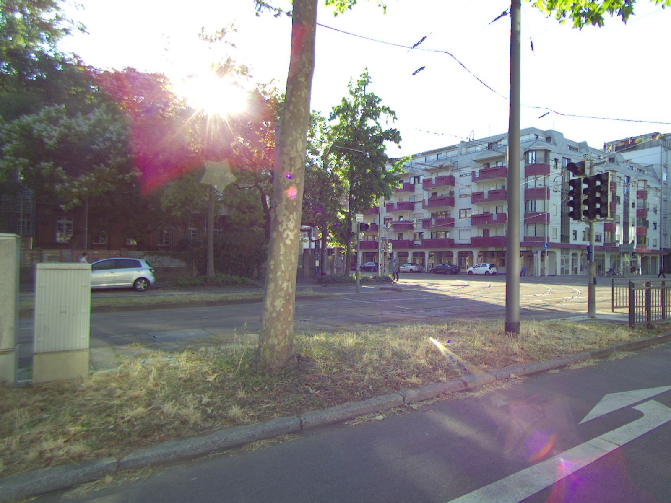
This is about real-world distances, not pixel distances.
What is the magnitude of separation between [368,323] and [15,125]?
20079mm

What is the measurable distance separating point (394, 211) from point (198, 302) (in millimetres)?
54201

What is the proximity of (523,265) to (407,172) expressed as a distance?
74.7 feet

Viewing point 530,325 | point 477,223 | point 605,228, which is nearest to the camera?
point 530,325

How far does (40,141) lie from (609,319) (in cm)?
2576

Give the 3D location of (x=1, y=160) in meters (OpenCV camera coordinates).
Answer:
(-14.97, -3.92, 19.73)

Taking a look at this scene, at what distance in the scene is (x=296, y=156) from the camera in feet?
15.3

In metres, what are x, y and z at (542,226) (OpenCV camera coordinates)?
(24.27, -2.84, 46.81)

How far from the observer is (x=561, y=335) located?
22.0 ft

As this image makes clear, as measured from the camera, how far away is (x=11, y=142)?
19.7 m

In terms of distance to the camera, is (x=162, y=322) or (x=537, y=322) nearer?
(x=537, y=322)

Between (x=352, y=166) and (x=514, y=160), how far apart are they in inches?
733

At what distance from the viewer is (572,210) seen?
1046 centimetres

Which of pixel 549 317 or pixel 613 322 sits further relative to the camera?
pixel 549 317

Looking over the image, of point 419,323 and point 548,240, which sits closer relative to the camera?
point 419,323

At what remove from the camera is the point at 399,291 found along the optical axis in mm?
18396

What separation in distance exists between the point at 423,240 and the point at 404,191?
9.12 m

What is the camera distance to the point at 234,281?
23257 mm

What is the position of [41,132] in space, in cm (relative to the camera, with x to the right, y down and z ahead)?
(-1348, -528, 2007)

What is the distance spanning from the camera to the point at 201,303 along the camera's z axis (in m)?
13.6

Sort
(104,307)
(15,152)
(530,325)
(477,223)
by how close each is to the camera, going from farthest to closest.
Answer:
(477,223) > (15,152) > (104,307) > (530,325)

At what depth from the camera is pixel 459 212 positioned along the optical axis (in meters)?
56.4

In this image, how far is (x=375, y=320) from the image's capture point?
9.03 m
